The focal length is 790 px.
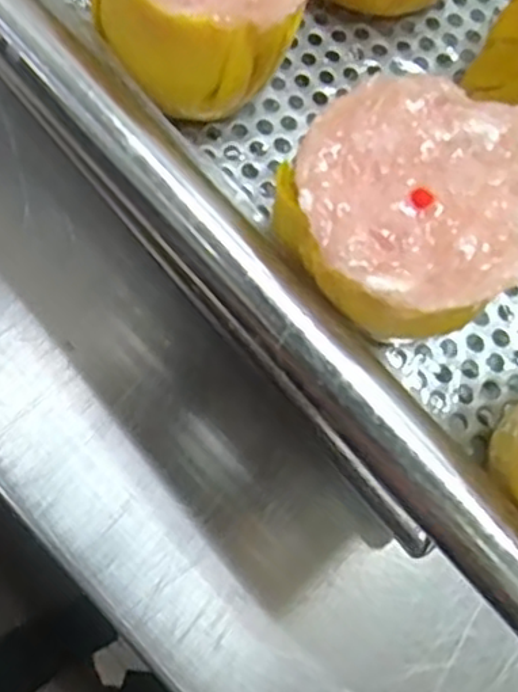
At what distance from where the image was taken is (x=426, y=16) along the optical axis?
16.2 cm

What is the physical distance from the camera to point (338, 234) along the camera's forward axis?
11.1cm

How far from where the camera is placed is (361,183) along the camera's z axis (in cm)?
11.3

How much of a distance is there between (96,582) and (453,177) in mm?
136

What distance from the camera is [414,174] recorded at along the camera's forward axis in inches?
4.53

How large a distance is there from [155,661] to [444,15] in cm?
16.2

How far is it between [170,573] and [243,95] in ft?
0.405

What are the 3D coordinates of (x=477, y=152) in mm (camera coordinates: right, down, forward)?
(30, -28, 117)

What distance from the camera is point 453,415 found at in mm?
143

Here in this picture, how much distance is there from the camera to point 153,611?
20.1cm

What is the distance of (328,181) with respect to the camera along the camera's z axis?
0.368 ft

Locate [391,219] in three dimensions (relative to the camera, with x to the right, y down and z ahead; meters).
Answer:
(0.018, -0.018, 0.113)

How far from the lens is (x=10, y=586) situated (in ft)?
1.371

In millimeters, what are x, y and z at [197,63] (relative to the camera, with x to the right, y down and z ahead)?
(-10, -44, 121)

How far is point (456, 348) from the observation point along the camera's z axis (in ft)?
0.480

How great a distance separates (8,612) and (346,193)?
1.220 feet

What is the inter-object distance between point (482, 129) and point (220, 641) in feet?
0.463

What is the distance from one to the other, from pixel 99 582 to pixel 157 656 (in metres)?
0.023
